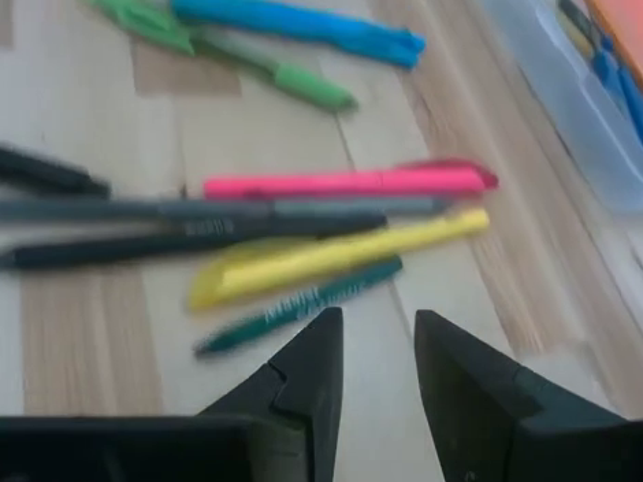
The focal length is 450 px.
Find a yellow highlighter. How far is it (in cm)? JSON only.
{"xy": [249, 274], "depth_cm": 15.9}
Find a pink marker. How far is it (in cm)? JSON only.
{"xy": [438, 177], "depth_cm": 20.5}
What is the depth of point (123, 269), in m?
0.157
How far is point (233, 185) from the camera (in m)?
0.175
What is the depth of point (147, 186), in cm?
17.2
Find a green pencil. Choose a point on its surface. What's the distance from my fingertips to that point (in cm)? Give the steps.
Where the fingertips would meet: pixel (382, 327), depth ≈ 10.9 cm
Green pencil: pixel (298, 308), depth ≈ 16.5 cm
Forward = object depth - fingertip depth = 16.5 - 10.9 = 5.6 cm
Right of the fingertips ≈ -2.5 cm
Down from the fingertips ≈ 0.3 cm
Straight-line distance = sqrt(forward^2 + right^2 + down^2) = sqrt(5.6^2 + (-2.5)^2 + 0.3^2) = 6.1 cm
